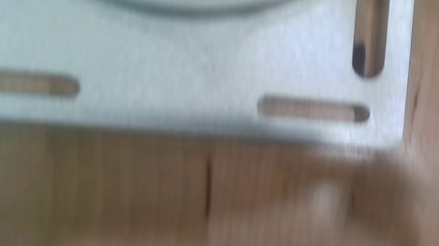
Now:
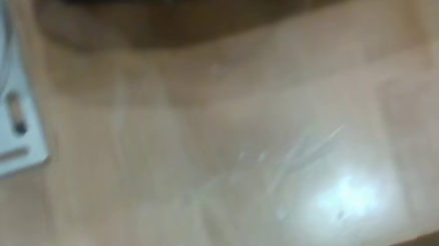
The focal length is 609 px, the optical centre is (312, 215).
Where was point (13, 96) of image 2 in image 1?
out of view
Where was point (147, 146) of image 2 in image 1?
out of view
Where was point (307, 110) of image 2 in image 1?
out of view
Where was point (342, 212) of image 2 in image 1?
out of view
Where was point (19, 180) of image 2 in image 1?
[322, 167]
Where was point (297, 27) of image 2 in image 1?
out of view
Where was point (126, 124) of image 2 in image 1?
out of view
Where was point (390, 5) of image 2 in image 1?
out of view
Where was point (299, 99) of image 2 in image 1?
out of view
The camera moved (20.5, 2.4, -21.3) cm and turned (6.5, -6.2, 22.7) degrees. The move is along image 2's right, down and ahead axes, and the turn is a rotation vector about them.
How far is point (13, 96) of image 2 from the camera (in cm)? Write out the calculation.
In image 1: out of view, so can't triangulate
Estimated depth ~ 39.3 cm
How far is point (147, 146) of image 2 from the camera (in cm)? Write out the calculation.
In image 1: out of view, so can't triangulate
Estimated depth ~ 40.0 cm
